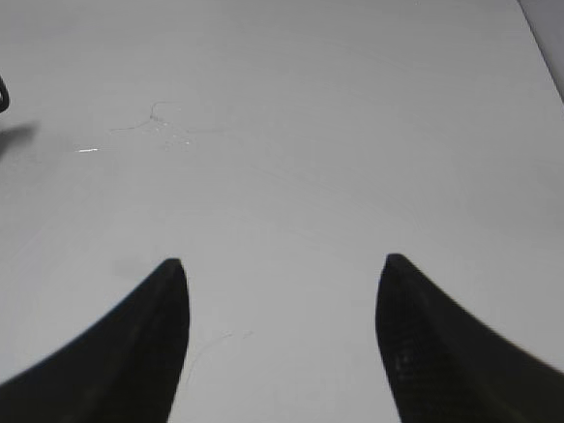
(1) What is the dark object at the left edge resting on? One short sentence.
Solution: It appears to rest on the pale grey surface.
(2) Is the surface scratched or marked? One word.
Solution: Yes
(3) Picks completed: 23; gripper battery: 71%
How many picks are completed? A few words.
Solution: 23 picks
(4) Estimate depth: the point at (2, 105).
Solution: Maybe 15.8 inches.
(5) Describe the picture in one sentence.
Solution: Two dark, blurry gripper fingers reach in from the bottom over a mostly bare, pale grey surface with a few thin marks, and a small part of a dark object shows at the left edge.
